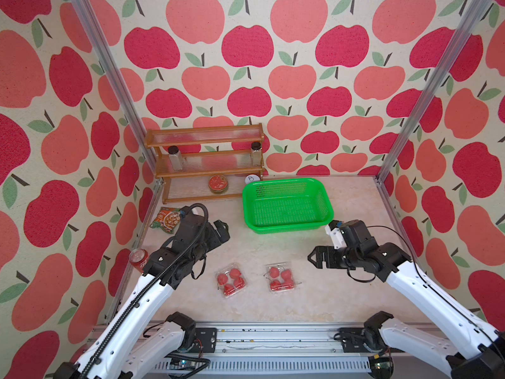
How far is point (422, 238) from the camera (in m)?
0.959
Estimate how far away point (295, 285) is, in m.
0.850
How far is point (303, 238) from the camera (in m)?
1.000
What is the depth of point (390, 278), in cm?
51.8
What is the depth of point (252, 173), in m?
1.145
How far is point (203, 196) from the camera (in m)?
1.147
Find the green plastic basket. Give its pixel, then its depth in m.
(270, 206), 1.110 m
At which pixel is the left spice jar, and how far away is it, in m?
(175, 157), 0.989 m
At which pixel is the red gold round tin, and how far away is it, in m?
(218, 183), 1.148 m
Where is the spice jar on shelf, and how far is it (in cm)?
(256, 155), 101.8 cm
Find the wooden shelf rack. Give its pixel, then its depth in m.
(196, 164), 1.168 m
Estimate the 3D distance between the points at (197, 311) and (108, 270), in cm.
35.9
